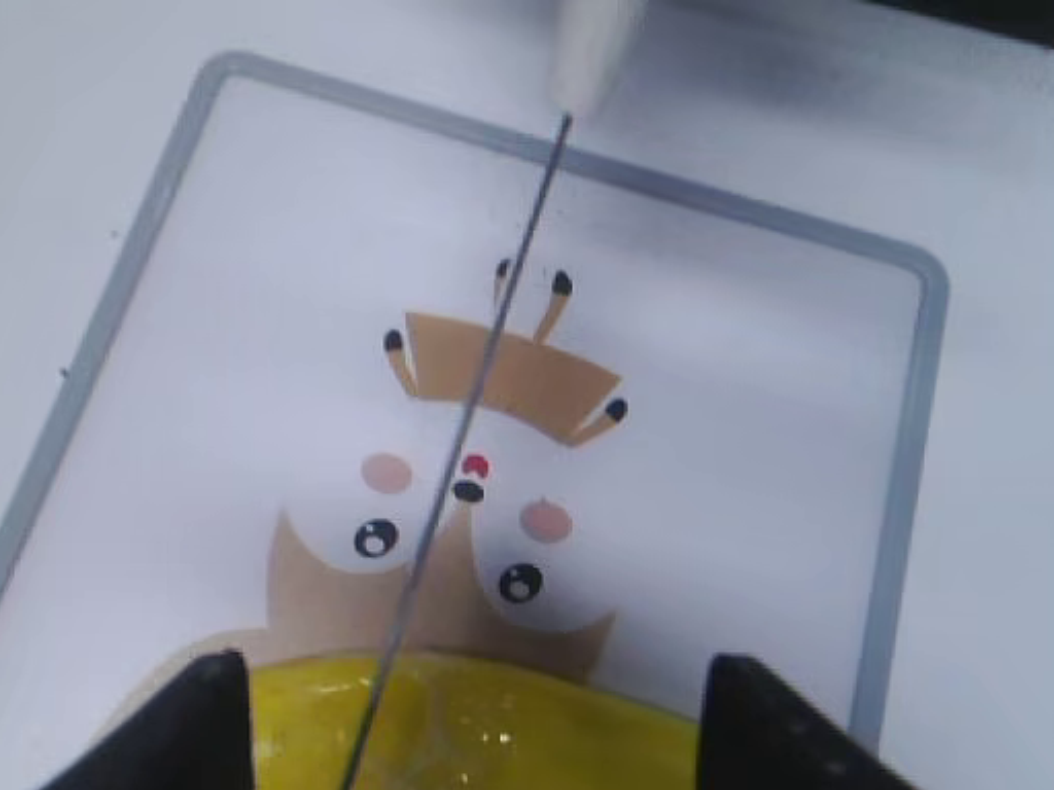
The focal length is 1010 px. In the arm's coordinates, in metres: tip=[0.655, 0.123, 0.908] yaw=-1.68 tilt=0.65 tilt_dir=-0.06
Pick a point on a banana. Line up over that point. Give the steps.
Banana: at (476, 741)
Going straight down, the gripper lands at: (483, 749)
Error right in the image ≈ -0.002 m
Error up in the image ≈ 0.002 m
Image right, in the arm's axes = (cos(yaw), sin(yaw)) = (cos(-1.68), sin(-1.68)) = (-0.109, -0.994)
Image up, in the arm's axes = (-sin(yaw), cos(yaw)) = (0.994, -0.109)
Move = error right * image right + error up * image up = -0.002 * (-0.109, -0.994) + 0.002 * (0.994, -0.109) = (0.002, 0.002) m
Goal = tip + move = (0.655, 0.123) + (0.002, 0.002) = (0.657, 0.125) m
Distance to move = sqrt(0.002^2 + 0.002^2) = 0.003 m
Lined up to begin with (within 0.02 m)? 0.003 < 0.02, so yes
